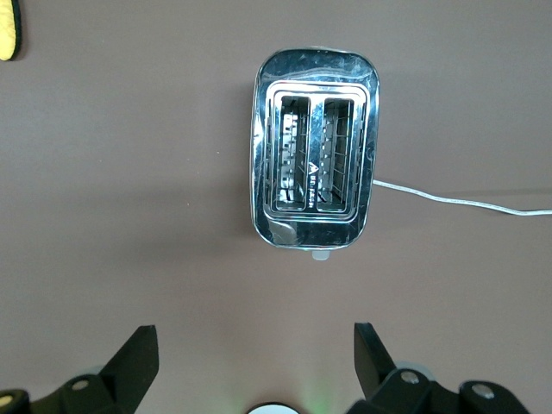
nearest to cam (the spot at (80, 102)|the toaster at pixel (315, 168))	the toaster at pixel (315, 168)
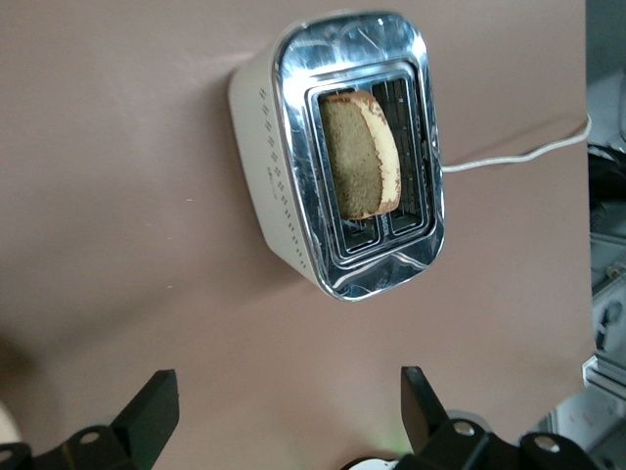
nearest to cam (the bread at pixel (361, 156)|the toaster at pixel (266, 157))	the bread
